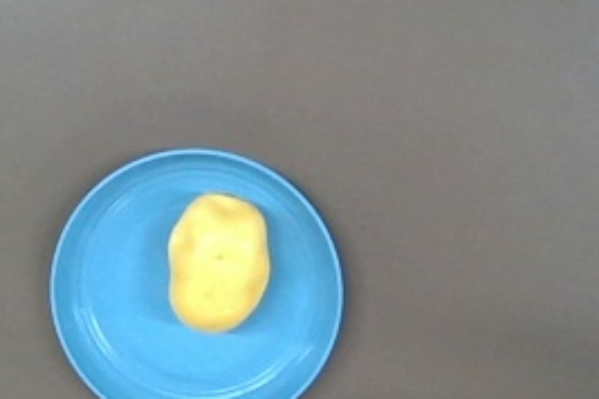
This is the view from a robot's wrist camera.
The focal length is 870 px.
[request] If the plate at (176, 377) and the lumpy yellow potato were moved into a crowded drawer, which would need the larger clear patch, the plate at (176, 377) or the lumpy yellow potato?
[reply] The plate
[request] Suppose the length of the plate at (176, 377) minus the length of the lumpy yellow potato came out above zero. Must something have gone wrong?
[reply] No
